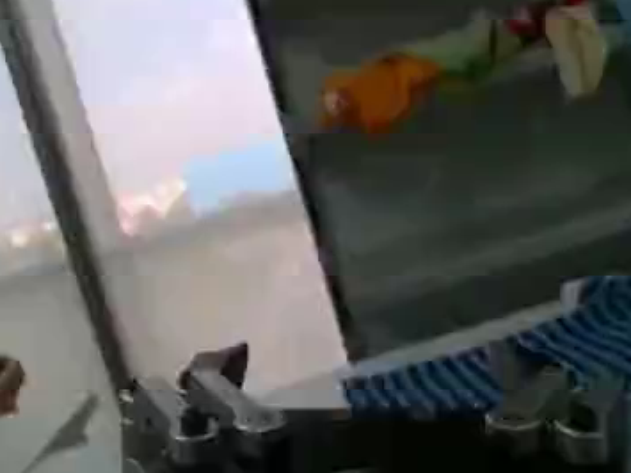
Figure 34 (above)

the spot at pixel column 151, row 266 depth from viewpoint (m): 1.74
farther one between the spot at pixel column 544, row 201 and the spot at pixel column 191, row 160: spot at pixel column 191, row 160
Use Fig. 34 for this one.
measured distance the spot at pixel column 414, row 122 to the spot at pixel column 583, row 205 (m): 0.45
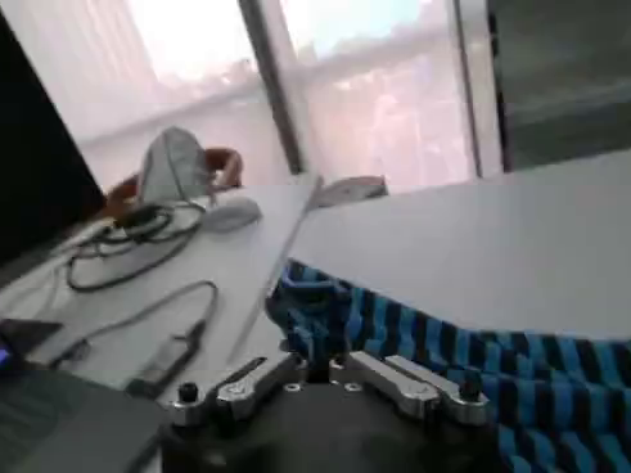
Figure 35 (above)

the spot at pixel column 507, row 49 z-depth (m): 1.29
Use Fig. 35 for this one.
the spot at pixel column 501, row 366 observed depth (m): 0.27
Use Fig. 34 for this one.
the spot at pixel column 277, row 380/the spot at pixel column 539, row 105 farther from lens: spot at pixel column 277, row 380
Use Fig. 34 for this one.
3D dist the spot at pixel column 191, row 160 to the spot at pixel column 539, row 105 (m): 0.97
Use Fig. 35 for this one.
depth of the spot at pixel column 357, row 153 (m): 1.74
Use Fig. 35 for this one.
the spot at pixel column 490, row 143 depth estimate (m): 1.06
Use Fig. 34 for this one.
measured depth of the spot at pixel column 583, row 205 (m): 1.32
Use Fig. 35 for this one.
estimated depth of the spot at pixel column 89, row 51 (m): 1.76
